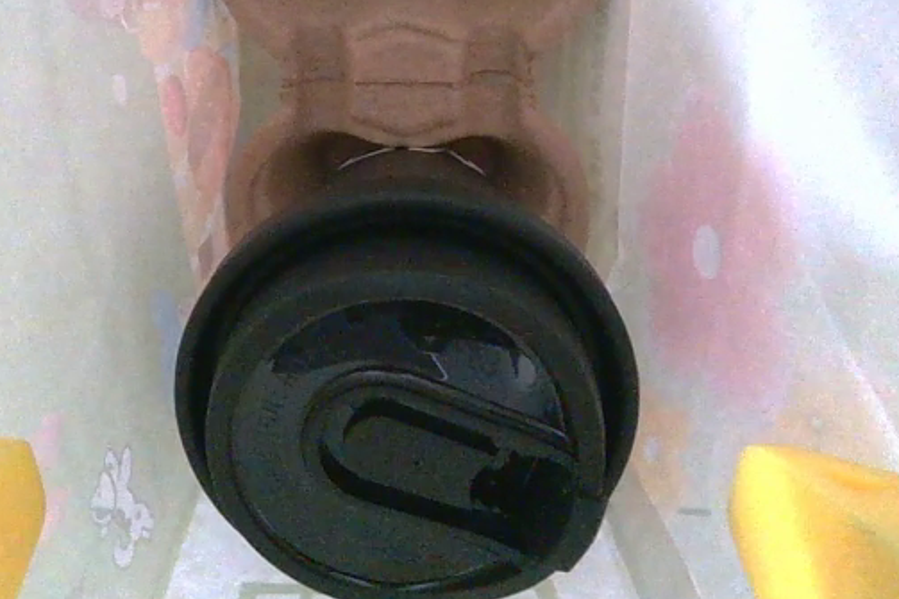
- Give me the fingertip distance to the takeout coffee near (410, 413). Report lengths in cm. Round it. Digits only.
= 3
